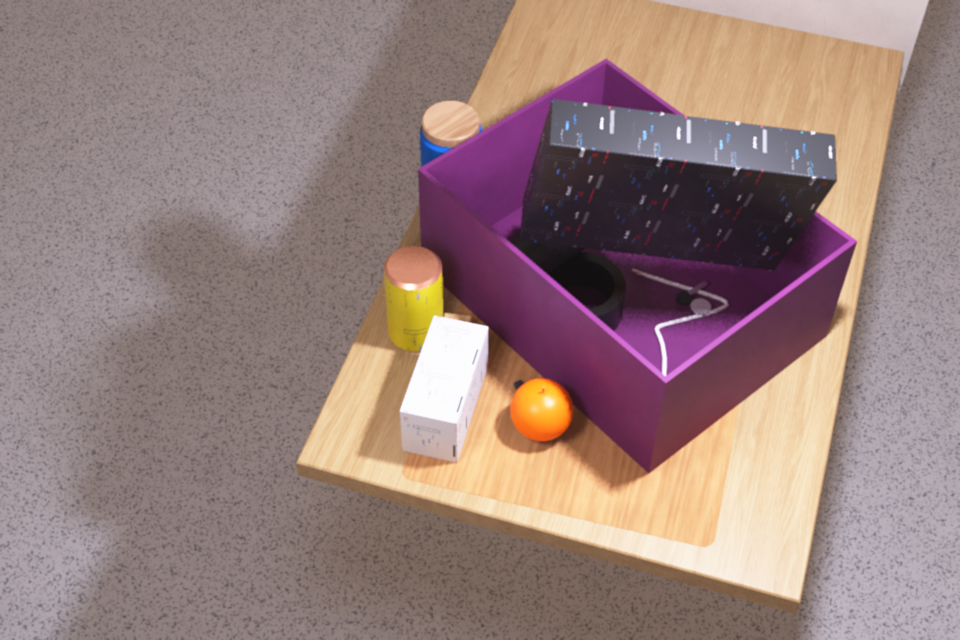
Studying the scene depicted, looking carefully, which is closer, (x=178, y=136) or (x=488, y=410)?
(x=488, y=410)

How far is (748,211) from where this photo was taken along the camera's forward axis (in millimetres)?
1455

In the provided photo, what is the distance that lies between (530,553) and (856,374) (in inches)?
26.33

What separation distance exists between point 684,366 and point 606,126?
25.7 cm

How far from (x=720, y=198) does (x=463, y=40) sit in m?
1.601

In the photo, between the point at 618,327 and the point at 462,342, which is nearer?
the point at 462,342

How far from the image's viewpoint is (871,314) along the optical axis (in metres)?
2.477

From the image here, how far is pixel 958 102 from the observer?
2828 millimetres

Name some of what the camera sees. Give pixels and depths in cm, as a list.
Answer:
- can (412, 295): 156.1 cm
- coin (700, 306): 168.0 cm

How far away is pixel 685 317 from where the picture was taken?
5.487ft

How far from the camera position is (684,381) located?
1441mm

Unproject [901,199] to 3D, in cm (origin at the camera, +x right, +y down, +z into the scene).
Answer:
(80.5, -23.0, 265.5)

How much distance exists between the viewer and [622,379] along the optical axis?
147.7cm

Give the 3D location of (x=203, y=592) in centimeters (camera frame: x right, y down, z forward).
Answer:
(-42.3, 41.6, 212.4)

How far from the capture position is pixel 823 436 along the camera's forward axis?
5.167ft

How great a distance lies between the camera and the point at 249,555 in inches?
85.20

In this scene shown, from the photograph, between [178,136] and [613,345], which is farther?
[178,136]

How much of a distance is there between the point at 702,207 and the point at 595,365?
8.10 inches
